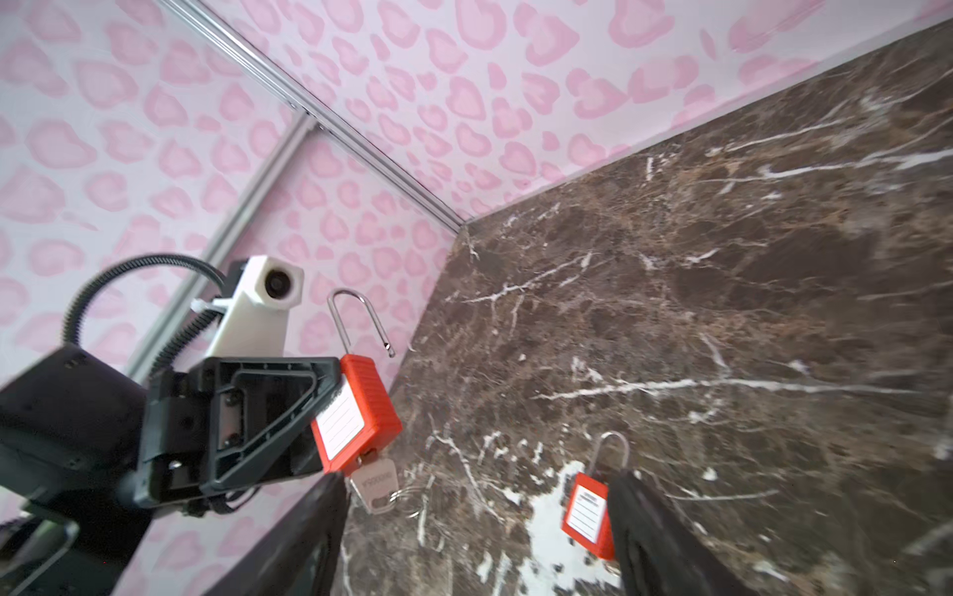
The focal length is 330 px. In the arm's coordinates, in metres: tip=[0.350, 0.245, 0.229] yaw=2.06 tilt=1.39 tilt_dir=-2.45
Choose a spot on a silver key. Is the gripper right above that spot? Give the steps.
Silver key: pixel (375, 483)
Where the gripper would land: (756, 586)
Gap right in the image: about -0.085 m
Gap up in the image: about 0.028 m
Image right, in the arm's axes = (cos(yaw), sin(yaw)) = (cos(2.06), sin(2.06)) = (-0.470, 0.883)
Image up, in the arm's axes = (-sin(yaw), cos(yaw)) = (-0.883, -0.470)
Move = gap right * image right + gap up * image up = -0.085 * (-0.470, 0.883) + 0.028 * (-0.883, -0.470) = (0.015, -0.088) m
Target = tip + move = (0.350, 0.245) + (0.015, -0.088) = (0.365, 0.157) m
Distance to move = sqrt(0.015^2 + (-0.088)^2) = 0.089 m
Lined up (within 0.02 m)? 0.089 >= 0.02, so no
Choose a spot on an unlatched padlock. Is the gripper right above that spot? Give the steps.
Unlatched padlock: pixel (587, 526)
Where the gripper would land: (756, 586)
Gap right in the image: about -0.089 m
Gap up in the image: about 0.044 m
Image right, in the arm's axes = (cos(yaw), sin(yaw)) = (cos(2.06), sin(2.06)) = (-0.470, 0.883)
Image up, in the arm's axes = (-sin(yaw), cos(yaw)) = (-0.883, -0.470)
Move = gap right * image right + gap up * image up = -0.089 * (-0.470, 0.883) + 0.044 * (-0.883, -0.470) = (0.003, -0.099) m
Target = tip + move = (0.350, 0.245) + (0.003, -0.099) = (0.353, 0.146) m
Distance to move = sqrt(0.003^2 + (-0.099)^2) = 0.099 m
Lined up (within 0.02 m)? 0.099 >= 0.02, so no
